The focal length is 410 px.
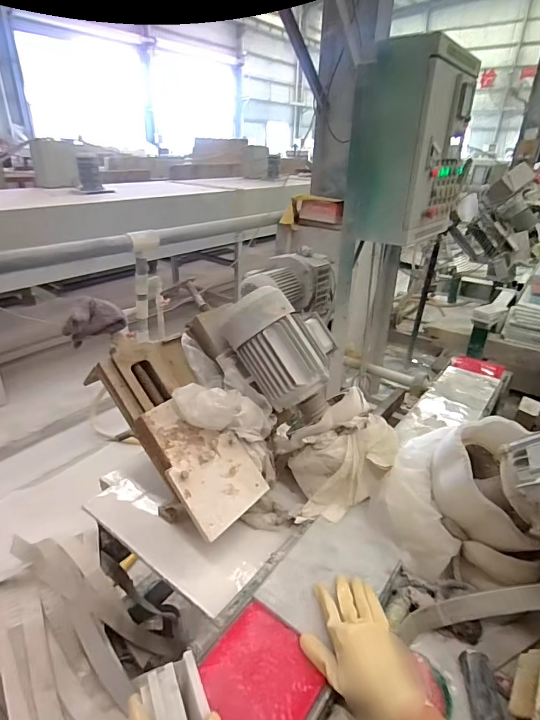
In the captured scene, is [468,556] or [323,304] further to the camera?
[323,304]

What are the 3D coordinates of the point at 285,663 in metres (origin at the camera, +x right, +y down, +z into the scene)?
(0.020, 0.398, 0.542)

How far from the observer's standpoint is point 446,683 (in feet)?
2.040

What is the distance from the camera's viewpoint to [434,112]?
41.71 inches

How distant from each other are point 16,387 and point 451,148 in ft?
8.106

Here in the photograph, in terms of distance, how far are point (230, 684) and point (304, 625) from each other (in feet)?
0.406

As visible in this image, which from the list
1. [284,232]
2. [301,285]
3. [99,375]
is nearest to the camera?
[99,375]

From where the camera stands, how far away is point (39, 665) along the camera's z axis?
31.49 inches

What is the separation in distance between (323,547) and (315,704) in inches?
8.64

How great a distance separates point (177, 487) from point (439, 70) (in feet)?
3.723

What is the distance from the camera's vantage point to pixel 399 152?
1.098 meters

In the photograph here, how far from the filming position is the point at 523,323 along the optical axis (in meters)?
1.775

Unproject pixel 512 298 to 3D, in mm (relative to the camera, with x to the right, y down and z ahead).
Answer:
(1204, -305, 2050)

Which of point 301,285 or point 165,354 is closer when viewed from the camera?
point 165,354

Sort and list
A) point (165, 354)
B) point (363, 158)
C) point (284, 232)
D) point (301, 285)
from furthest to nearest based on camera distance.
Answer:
point (284, 232)
point (301, 285)
point (363, 158)
point (165, 354)

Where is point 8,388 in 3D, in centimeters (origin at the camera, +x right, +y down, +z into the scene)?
(-150.4, 16.2, 237.9)

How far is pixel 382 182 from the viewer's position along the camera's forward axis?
111.8 centimetres

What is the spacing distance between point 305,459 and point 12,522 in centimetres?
148.8

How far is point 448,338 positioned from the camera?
1955mm

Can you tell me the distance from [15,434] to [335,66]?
8.521 ft

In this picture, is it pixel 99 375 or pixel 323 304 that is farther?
pixel 323 304

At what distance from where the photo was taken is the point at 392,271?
5.299 feet

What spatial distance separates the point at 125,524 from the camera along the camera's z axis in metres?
0.798
